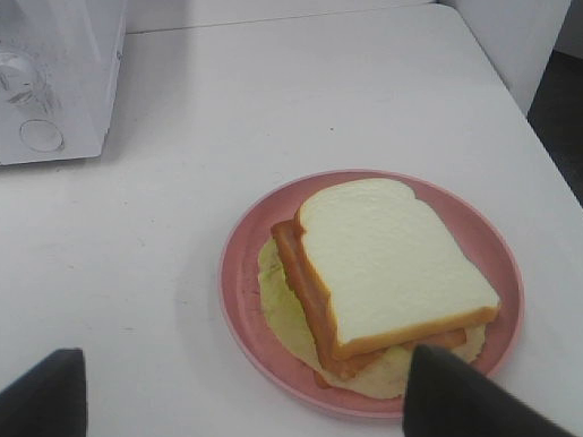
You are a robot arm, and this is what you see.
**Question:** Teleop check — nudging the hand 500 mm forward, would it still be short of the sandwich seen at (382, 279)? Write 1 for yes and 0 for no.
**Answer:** 0

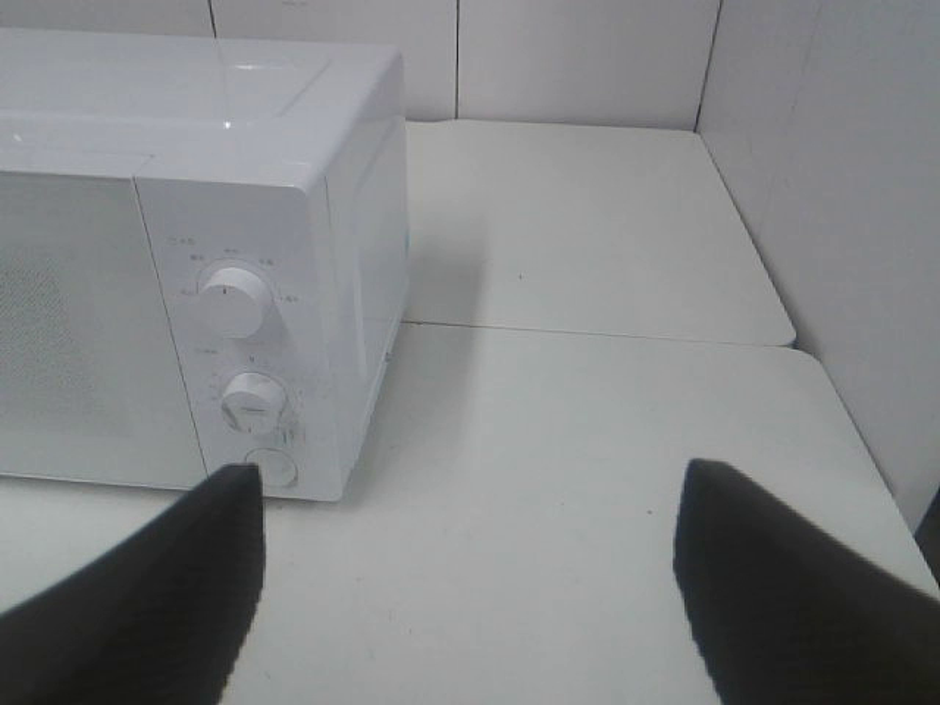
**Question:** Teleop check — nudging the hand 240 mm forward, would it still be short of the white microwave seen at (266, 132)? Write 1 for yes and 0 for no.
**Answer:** 1

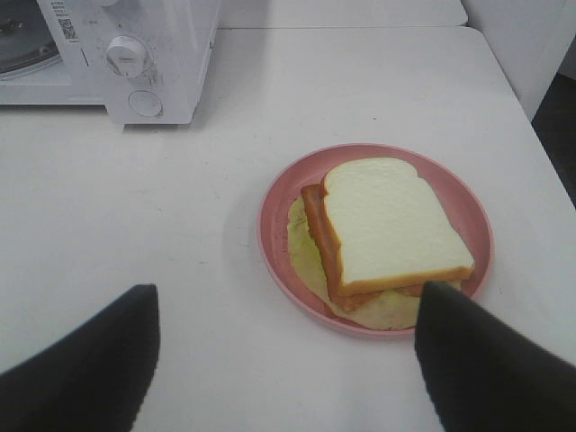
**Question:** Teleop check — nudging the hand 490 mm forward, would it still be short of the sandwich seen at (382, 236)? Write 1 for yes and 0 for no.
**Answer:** 0

